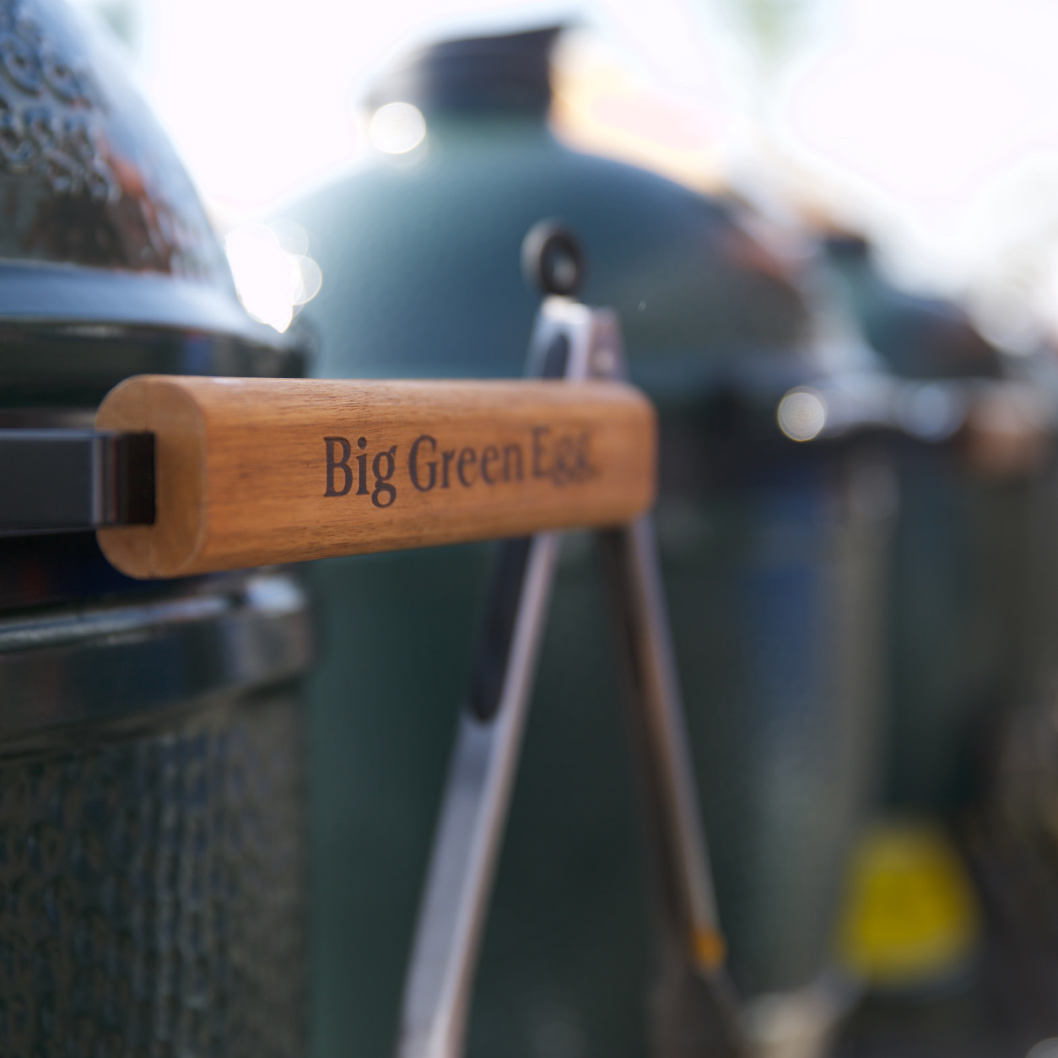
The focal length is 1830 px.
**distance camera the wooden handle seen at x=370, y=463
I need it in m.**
0.556 m

